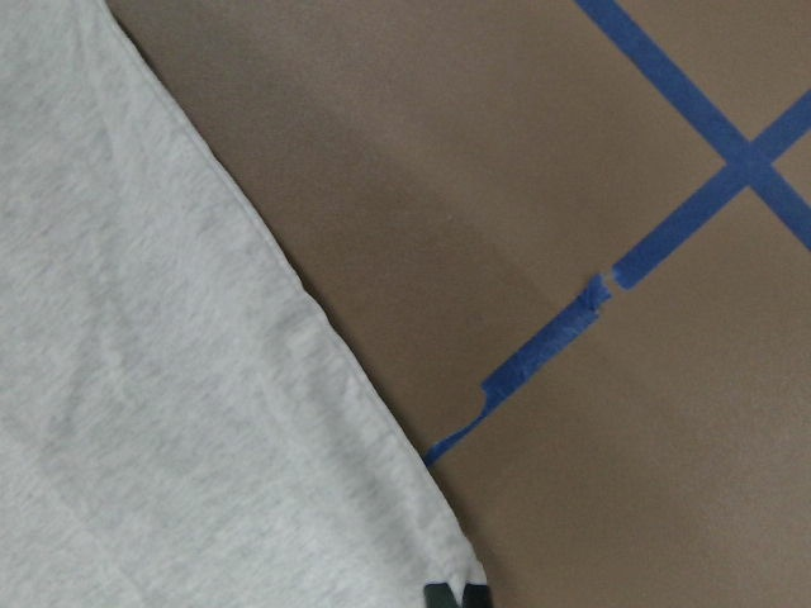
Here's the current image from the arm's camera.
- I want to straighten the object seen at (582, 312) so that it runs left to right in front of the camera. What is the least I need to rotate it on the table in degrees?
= 44
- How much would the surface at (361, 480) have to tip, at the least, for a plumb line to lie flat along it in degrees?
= 82
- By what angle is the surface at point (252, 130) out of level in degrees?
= 0
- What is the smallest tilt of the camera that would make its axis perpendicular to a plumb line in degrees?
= 85
